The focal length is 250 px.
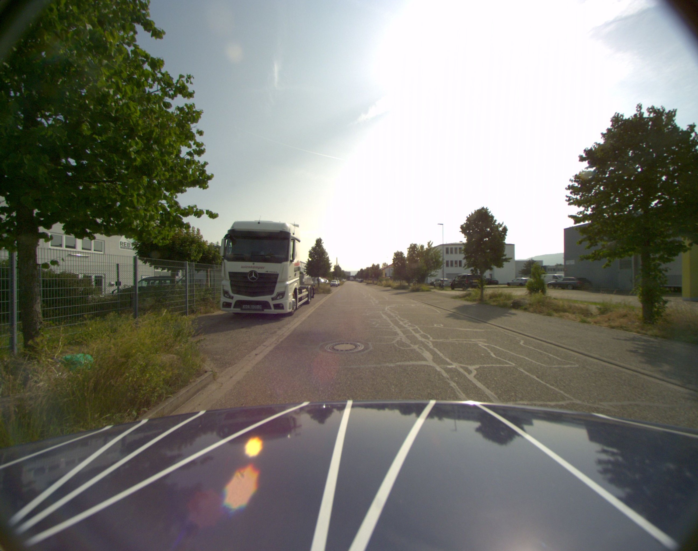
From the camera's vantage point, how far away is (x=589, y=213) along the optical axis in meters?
8.02

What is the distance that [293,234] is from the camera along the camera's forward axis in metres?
9.60

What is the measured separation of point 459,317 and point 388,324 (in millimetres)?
3681

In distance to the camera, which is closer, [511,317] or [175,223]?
[175,223]

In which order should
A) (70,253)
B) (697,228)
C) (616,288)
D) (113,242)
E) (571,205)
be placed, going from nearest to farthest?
(70,253) < (113,242) < (697,228) < (571,205) < (616,288)

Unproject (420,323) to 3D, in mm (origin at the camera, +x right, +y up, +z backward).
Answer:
(2606, -1686, -9142)

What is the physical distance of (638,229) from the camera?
619cm

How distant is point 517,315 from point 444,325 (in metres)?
4.16

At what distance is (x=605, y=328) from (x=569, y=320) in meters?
1.16

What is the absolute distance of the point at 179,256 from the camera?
10.9 meters

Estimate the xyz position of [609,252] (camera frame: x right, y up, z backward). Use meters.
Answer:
(7.46, 0.73, -7.07)

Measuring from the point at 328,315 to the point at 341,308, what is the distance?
7.79 feet

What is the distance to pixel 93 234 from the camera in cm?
274

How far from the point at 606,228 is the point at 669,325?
9.78ft

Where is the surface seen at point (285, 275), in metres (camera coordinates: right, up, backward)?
(-2.29, 0.09, -8.65)

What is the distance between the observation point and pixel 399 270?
37.7 metres

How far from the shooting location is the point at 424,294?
24351 millimetres

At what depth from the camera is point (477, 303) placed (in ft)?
48.0

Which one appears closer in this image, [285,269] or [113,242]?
[113,242]

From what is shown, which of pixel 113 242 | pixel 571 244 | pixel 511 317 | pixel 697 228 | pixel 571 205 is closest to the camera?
pixel 113 242

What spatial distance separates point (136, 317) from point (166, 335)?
597 cm

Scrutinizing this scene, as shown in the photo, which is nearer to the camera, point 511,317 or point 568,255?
point 511,317

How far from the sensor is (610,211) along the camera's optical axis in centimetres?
671
